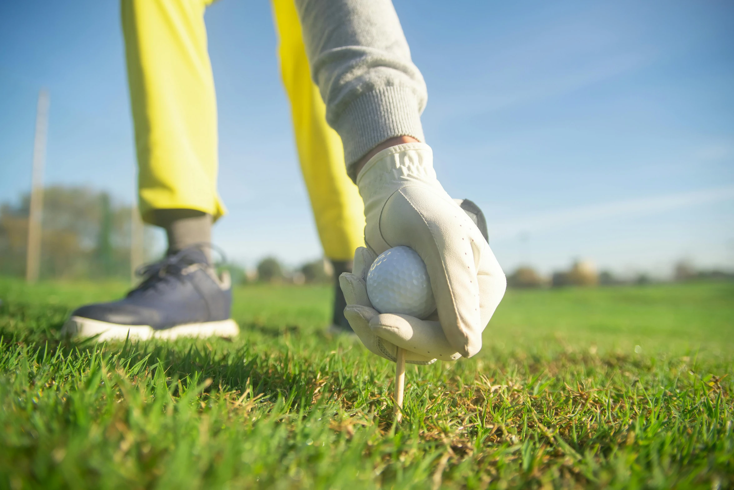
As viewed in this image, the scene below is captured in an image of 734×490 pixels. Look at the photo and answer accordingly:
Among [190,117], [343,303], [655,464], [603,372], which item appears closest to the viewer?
[655,464]

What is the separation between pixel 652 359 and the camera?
217 centimetres

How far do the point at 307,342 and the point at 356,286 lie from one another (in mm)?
1100

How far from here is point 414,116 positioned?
4.96 ft

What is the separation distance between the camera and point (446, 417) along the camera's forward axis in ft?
3.88

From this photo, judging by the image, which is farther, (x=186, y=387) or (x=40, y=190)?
(x=40, y=190)

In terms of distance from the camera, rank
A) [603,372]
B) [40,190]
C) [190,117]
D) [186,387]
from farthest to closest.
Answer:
[40,190]
[190,117]
[603,372]
[186,387]

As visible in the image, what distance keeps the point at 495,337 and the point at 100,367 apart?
3.20 metres

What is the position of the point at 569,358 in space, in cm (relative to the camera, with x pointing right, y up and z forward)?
(114, -64, 242)

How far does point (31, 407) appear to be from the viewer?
2.76 ft

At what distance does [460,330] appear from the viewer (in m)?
1.13

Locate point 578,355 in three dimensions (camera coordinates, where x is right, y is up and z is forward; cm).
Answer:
(122, -64, 249)

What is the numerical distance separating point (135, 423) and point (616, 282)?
3801cm

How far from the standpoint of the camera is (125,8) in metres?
2.31

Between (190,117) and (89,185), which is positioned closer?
(190,117)

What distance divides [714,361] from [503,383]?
73.8 inches

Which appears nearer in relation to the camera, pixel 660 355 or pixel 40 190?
pixel 660 355

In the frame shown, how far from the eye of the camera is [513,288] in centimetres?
3091

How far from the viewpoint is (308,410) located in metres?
1.15

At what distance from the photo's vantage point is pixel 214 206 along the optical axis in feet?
8.14

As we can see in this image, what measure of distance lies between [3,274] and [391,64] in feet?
53.8

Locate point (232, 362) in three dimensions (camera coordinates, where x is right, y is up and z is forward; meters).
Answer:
(-0.45, -0.39, 1.46)

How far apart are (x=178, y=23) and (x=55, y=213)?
52.5 feet
